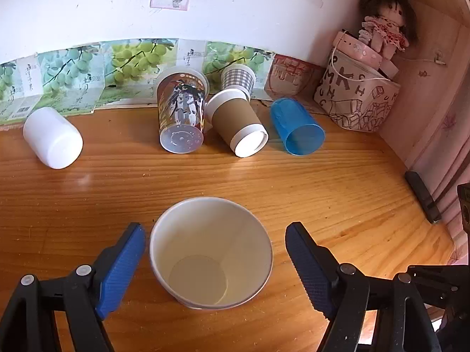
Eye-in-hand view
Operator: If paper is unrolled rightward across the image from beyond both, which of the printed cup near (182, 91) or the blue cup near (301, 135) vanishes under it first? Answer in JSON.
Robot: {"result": "the printed cup"}
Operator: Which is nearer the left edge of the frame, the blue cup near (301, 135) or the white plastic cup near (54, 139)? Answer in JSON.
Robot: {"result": "the white plastic cup"}
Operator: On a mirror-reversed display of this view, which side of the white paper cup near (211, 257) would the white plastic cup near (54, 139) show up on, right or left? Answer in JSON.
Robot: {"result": "right"}
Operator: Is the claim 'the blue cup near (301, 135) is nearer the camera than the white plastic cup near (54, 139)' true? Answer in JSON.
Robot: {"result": "no"}
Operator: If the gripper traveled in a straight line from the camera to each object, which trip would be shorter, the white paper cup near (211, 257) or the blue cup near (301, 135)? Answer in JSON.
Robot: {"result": "the white paper cup"}
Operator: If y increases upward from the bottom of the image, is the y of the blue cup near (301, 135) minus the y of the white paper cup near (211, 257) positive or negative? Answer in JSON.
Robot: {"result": "positive"}
